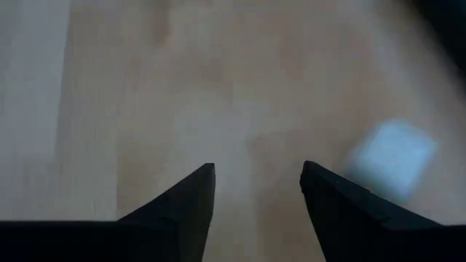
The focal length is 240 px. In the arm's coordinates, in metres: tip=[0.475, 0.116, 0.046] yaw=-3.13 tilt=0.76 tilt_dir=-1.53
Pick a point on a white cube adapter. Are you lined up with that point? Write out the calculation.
White cube adapter: at (392, 156)
Where the gripper would land if lowered vertically: (253, 187)
Offset right in the image ≈ 0.073 m
Offset up in the image ≈ 0.012 m
Image right, in the arm's axes = (cos(yaw), sin(yaw)) = (cos(-3.13), sin(-3.13)) = (-1.000, -0.012)
Image up, in the arm's axes = (-sin(yaw), cos(yaw)) = (0.012, -1.000)
Move = offset right × image right + offset up × image up = 0.073 × (-1.000, -0.012) + 0.012 × (0.012, -1.000) = (-0.073, -0.013) m
New position = tip + move = (0.475, 0.116) + (-0.073, -0.013) = (0.402, 0.103) m
Length of the move = √((-0.073)² + (-0.013)²) = 0.074 m
Lined up (within 0.02 m)? 0.074 ≥ 0.02, so no
